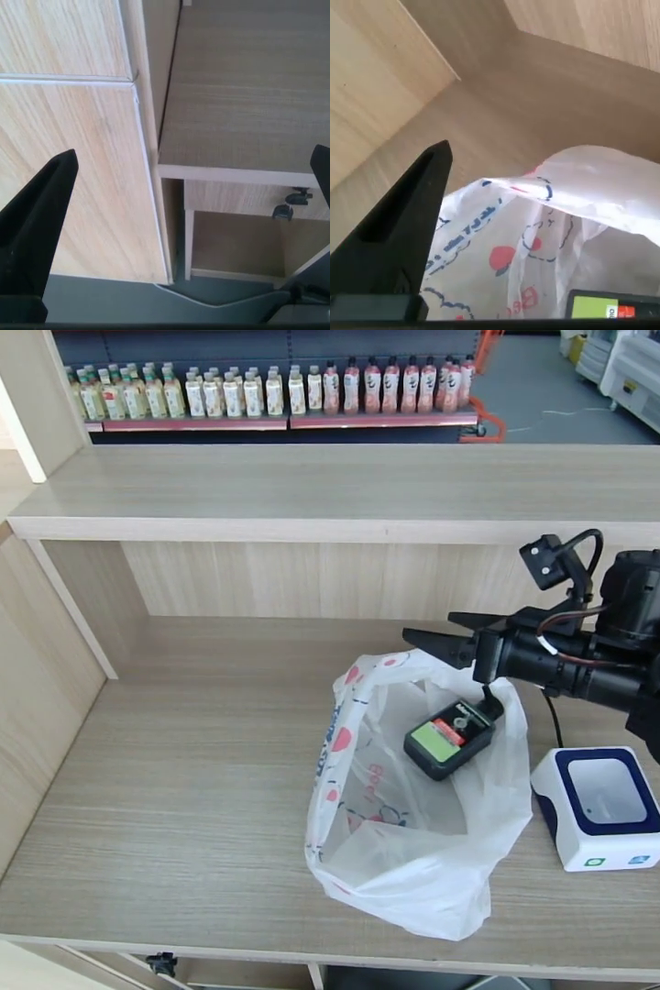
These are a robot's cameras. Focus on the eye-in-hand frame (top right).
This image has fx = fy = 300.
Query: How far does the camera sit from the shopping bag at 525,228 in m? Format: JSON
Result: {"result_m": 0.275}
Query: Point 603,118 and the bottle at 641,305: which of them is farther from the lens? Format: JSON
Result: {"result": "point 603,118"}
Query: Who is nearer to the camera, point 356,126 or point 520,108? Format: JSON
Result: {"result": "point 520,108"}
Query: what is distance between point 635,23 and the bottle at 641,305
(Unit: m) Format: JSON
Result: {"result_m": 0.290}
Query: Measured from the camera, is point 403,144 farther than point 384,261? Format: JSON
Result: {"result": true}
Query: Tell me the distance from the viewpoint to point 635,23. (Unit: m) Format: JSON
Result: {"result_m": 0.313}
